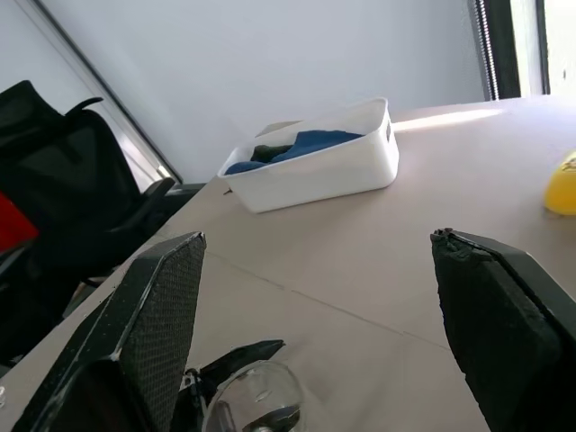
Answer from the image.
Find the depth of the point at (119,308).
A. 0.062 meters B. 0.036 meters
A.
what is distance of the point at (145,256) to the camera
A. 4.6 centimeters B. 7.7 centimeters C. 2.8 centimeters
B.
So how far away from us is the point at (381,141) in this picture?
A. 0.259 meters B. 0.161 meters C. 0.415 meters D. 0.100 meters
C.
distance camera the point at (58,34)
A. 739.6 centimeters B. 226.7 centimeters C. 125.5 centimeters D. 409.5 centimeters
C.
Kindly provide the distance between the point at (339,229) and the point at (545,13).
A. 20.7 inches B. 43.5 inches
A.
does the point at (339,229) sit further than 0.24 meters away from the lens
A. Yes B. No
A.
